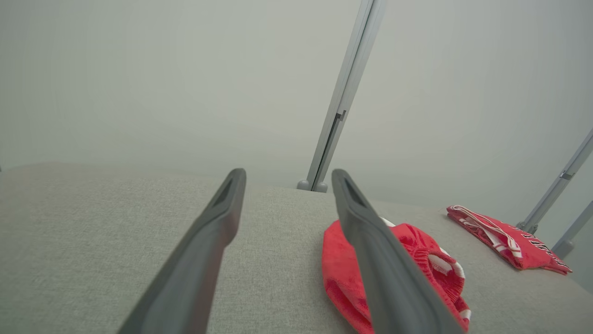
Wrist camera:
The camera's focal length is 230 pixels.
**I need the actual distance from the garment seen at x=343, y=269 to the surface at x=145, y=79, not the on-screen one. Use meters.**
Roughly 0.660 m in a straight line.

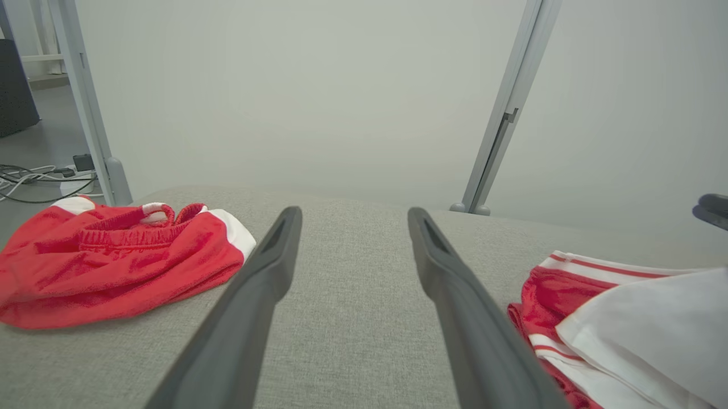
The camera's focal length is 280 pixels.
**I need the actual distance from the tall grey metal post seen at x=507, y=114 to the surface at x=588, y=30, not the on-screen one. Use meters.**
Roughly 0.221 m in a straight line.

